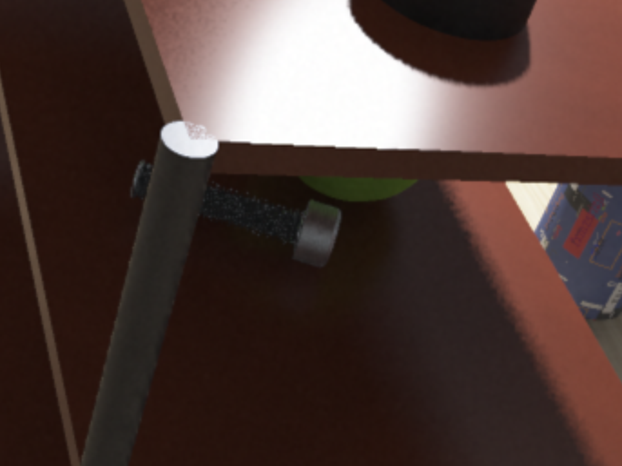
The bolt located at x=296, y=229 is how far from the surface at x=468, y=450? 11 cm.
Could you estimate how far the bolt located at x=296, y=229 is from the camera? 51 cm.
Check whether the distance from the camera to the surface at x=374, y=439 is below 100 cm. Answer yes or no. Yes.
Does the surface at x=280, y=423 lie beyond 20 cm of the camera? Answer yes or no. Yes.
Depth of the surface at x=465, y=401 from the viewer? 49 cm.
